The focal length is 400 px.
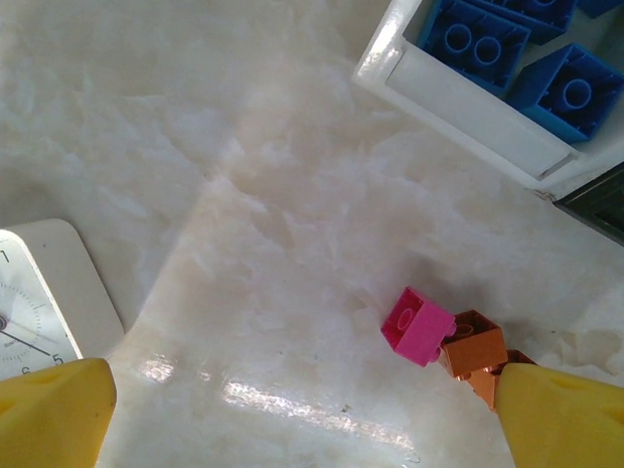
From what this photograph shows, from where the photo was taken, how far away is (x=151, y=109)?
0.701 ft

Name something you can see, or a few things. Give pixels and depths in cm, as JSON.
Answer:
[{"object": "loose magenta lego", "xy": [419, 326], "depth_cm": 20.4}]

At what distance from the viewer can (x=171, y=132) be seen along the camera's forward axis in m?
0.216

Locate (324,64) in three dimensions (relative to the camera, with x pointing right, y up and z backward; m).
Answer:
(0.007, 0.092, -0.216)

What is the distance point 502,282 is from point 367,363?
94 mm

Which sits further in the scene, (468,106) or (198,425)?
(198,425)

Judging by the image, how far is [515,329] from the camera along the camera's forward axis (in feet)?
0.790

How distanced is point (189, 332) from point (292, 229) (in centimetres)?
8.5

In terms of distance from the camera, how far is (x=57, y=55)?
0.681 feet

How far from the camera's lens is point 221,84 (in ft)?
0.703

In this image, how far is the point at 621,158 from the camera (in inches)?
6.78

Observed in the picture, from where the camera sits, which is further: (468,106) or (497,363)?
(497,363)

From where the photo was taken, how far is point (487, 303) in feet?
0.780

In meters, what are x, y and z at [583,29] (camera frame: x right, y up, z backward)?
(0.148, 0.112, -0.219)

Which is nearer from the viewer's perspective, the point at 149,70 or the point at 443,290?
the point at 149,70

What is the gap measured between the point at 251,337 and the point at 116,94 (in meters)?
0.155

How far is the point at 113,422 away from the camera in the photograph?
233mm

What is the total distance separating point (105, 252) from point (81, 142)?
6.2 centimetres
